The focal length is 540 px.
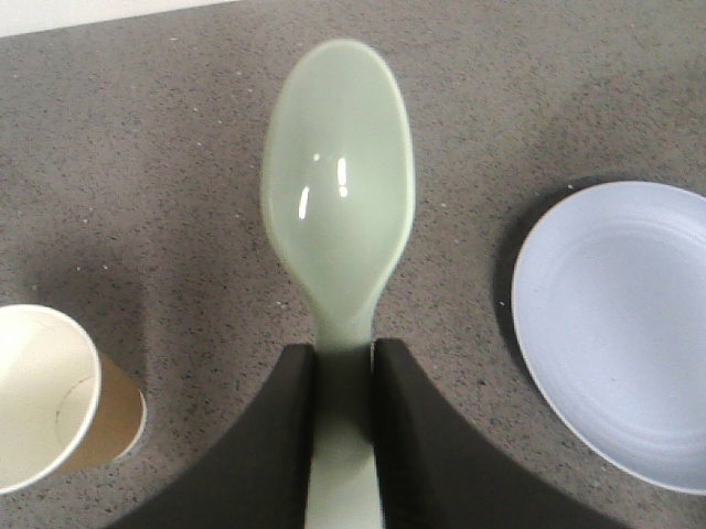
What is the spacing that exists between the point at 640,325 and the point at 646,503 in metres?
0.12

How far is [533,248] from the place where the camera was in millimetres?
415

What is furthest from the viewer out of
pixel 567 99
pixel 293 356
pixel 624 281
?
pixel 567 99

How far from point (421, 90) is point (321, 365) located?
42.5cm

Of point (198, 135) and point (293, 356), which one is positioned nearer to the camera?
point (293, 356)

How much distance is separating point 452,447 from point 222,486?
0.03 meters

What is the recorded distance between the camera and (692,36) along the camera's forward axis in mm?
534

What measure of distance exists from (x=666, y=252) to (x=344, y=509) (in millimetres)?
407

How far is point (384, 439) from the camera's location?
9.9 cm

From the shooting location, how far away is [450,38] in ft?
1.73

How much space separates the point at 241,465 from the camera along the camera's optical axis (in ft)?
0.24

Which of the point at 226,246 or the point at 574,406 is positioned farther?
the point at 226,246

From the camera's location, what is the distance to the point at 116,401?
0.30 meters

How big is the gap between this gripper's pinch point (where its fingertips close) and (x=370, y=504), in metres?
0.03

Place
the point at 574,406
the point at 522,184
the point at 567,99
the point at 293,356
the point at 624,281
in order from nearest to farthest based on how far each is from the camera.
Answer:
1. the point at 293,356
2. the point at 574,406
3. the point at 624,281
4. the point at 522,184
5. the point at 567,99

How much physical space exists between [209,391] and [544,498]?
13.96 inches

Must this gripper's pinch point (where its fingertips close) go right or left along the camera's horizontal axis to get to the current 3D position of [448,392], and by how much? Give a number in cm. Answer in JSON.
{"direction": "right", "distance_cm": 7.7}

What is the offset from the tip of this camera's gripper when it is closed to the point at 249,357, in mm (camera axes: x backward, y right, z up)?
(-280, -66, -55)

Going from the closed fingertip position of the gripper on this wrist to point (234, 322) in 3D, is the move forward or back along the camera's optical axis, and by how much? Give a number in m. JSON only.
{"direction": "forward", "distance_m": 0.290}

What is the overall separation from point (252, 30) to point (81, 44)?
159 mm

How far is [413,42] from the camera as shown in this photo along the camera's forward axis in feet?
1.72

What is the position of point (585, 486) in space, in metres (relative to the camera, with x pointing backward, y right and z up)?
(-0.371, 0.165, -0.165)

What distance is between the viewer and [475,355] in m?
0.40

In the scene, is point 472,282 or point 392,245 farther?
point 472,282

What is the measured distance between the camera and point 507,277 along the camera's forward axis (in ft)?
1.41

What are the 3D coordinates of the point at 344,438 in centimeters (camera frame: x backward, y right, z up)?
(-11.0, 0.1, -4.0)

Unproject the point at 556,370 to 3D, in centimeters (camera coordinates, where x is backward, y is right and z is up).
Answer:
(-38.6, 15.2, -9.1)
